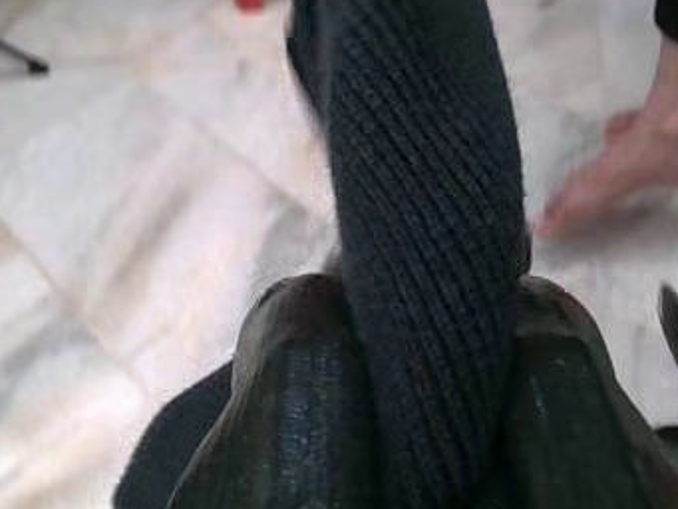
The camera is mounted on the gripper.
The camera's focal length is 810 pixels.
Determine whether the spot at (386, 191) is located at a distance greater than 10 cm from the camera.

No.

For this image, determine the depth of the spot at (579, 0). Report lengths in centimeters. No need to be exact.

About 118 cm.

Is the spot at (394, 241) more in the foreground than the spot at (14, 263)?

Yes.

